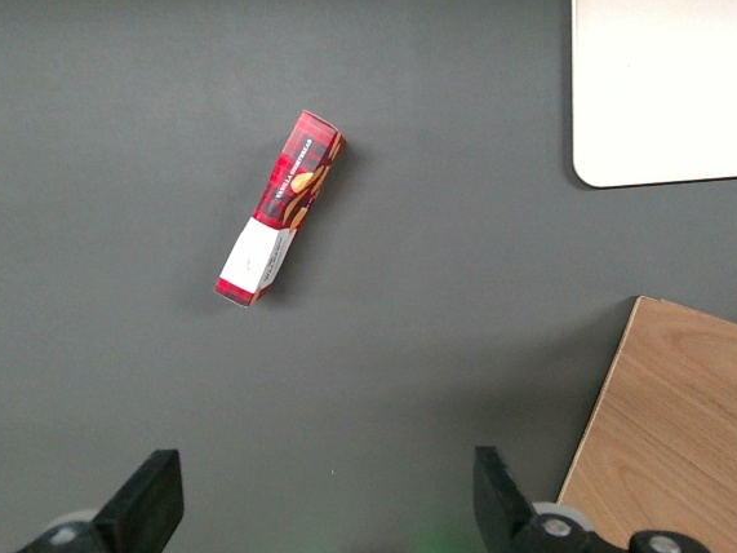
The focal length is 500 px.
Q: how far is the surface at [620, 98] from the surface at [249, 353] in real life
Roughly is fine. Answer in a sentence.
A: As the crow flies, the surface at [249, 353] to the surface at [620, 98] is 54 centimeters.
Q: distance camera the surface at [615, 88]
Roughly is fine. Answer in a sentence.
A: From the lens, the surface at [615, 88] is about 59 centimeters away.
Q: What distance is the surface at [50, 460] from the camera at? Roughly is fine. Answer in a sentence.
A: The scene depth at the surface at [50, 460] is 66 centimeters.
